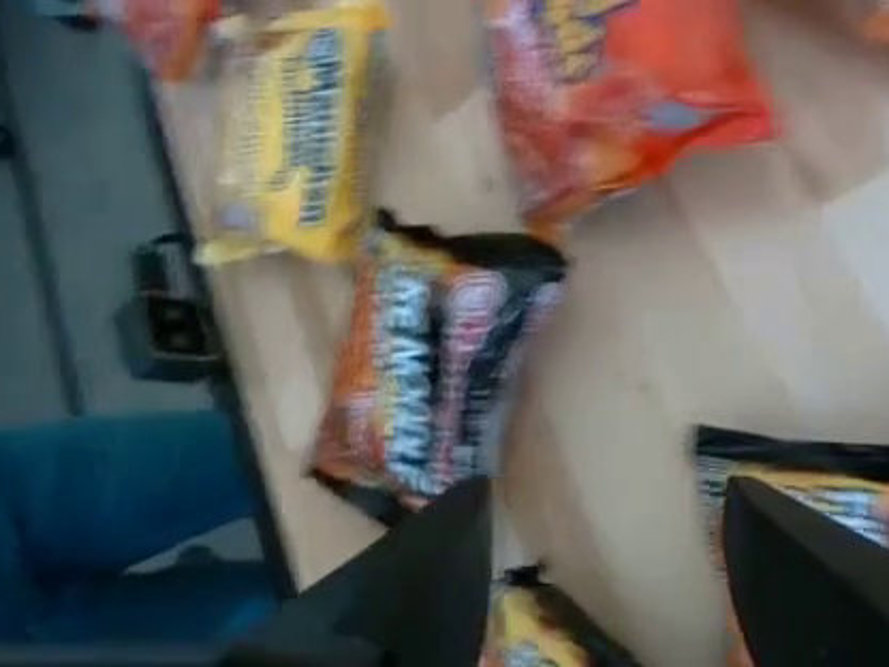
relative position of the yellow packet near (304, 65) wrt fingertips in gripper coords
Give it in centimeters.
Estimate: 13.4 cm left, 8.6 cm up and 28.2 cm forward.

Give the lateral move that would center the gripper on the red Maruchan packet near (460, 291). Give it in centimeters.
4.8 cm left to line up with the red Maruchan packet near (460, 291).

